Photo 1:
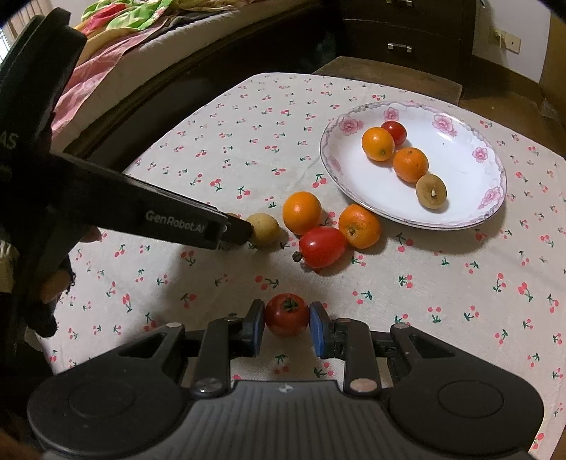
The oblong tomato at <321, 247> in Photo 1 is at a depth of 187 mm.
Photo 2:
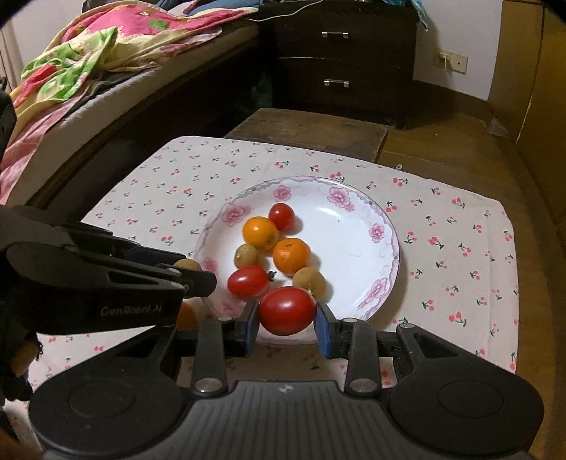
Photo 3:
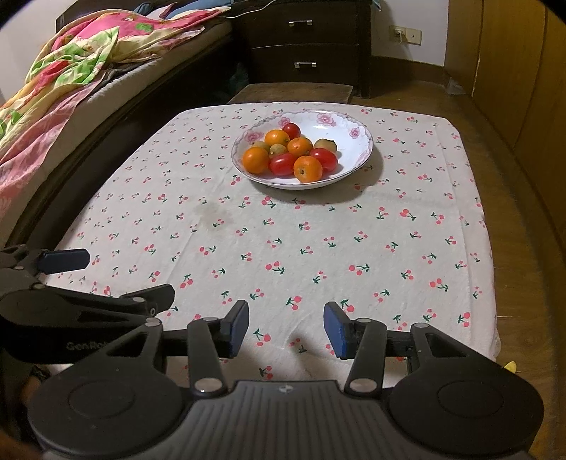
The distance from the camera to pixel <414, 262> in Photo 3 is 237 mm.
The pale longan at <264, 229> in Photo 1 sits 208 mm from the camera.
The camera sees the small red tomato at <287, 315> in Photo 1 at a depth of 131 mm.
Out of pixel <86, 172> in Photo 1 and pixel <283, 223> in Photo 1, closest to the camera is pixel <86, 172> in Photo 1.
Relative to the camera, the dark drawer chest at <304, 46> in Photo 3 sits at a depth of 854 mm.
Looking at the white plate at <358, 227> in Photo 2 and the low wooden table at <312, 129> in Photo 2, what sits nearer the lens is the white plate.
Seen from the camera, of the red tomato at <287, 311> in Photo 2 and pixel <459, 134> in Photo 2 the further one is pixel <459, 134> in Photo 2.
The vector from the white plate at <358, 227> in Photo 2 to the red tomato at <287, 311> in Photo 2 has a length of 156 mm.
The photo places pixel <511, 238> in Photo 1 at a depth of 177 mm.
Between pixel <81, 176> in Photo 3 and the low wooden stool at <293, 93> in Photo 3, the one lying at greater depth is the low wooden stool at <293, 93> in Photo 3.
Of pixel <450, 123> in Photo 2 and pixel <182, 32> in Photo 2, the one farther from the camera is pixel <450, 123> in Photo 2.
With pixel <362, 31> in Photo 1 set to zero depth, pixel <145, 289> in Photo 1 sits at -498 mm.
